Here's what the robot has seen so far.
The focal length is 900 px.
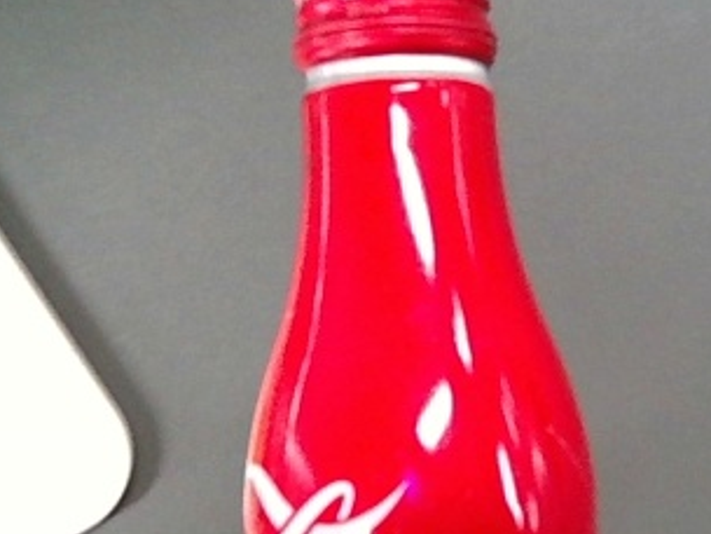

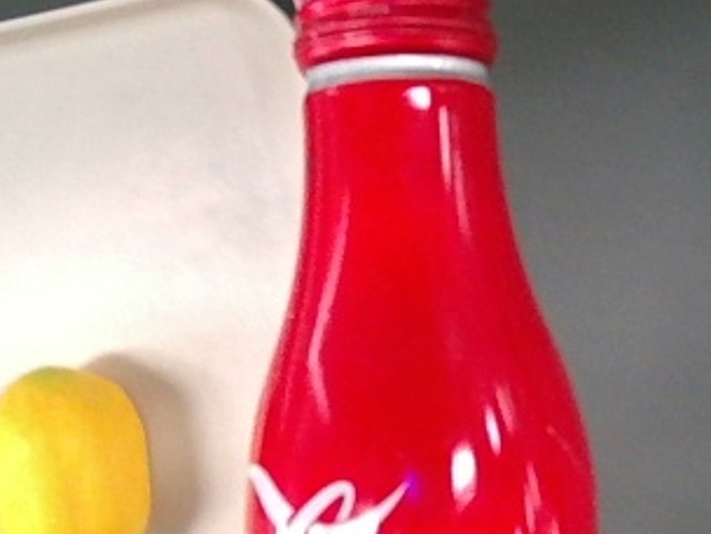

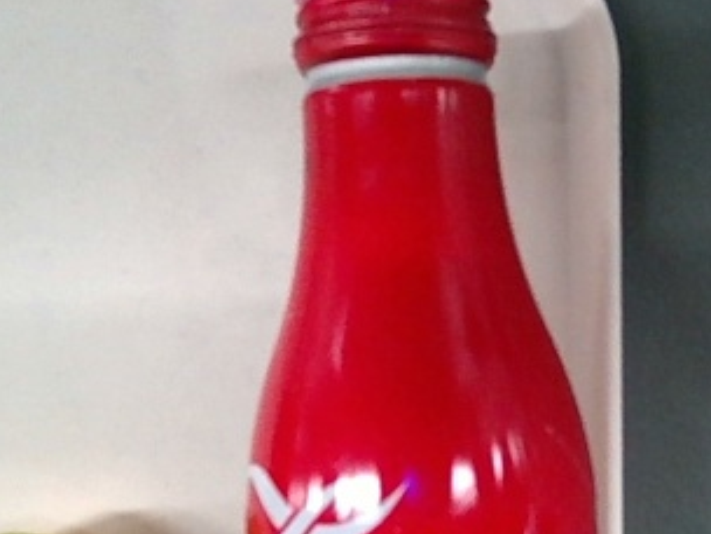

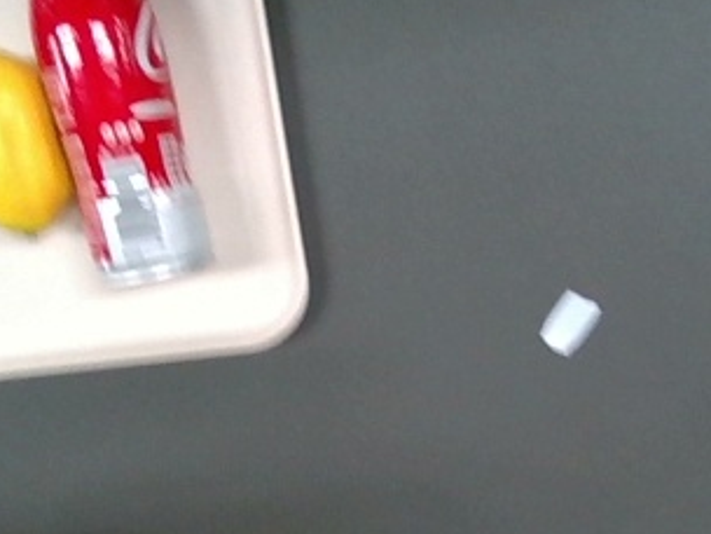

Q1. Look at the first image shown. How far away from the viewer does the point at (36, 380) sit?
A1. 391 mm

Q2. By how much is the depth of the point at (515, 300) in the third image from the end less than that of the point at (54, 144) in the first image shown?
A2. 266 mm

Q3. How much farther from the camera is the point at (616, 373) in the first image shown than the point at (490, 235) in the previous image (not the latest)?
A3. 240 mm

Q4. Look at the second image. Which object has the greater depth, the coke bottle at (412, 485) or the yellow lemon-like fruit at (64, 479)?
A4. the yellow lemon-like fruit

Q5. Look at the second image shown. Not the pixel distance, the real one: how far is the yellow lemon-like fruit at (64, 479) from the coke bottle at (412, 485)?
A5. 233 mm

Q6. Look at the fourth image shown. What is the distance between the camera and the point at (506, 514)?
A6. 466 mm

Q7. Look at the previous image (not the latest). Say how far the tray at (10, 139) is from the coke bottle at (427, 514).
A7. 134 mm

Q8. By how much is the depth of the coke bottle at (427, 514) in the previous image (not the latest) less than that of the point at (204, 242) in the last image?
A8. 328 mm

